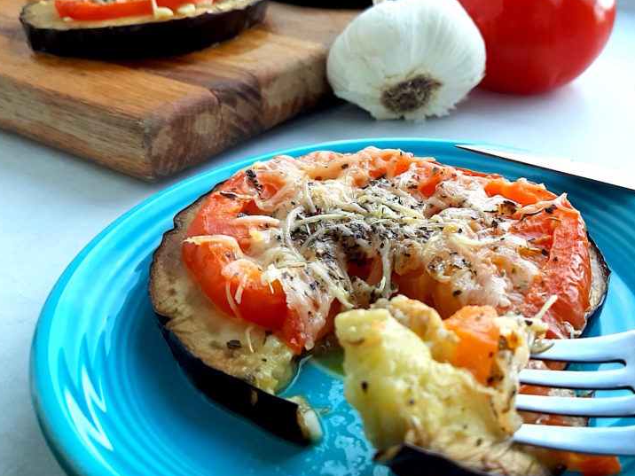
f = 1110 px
> Which one is closer up, the red tomato at (537, 21) or the eggplant slice at (249, 379)?
[A] the eggplant slice
[B] the red tomato
A
> From this vantage point, how far off is the baked tomato topping at (386, 243)?
[A] 27 centimetres
[B] 44 centimetres
A
> How far away does pixel (423, 282) sit from the point where this was shot?
[A] 13 centimetres
[B] 27 centimetres
[C] 60 centimetres
B
> I'd like to know which is nearer the camera: pixel (154, 112) or pixel (425, 241).
[A] pixel (425, 241)
[B] pixel (154, 112)
A
> How much distance separates the camera from pixel (542, 408)?
[A] 15 centimetres
[B] 36 centimetres
[C] 23 centimetres
C
> Not the pixel distance, the real one: how far is the baked tomato topping at (386, 243) from the red tomato at (537, 21)?
[A] 12 centimetres
[B] 6 centimetres
[C] 17 centimetres
[D] 8 centimetres
C
> Find the real distance, not the image one, between pixel (154, 112) and the eggplant slice at (249, 379).
[A] 46 centimetres
[B] 25 centimetres
[C] 13 centimetres
C
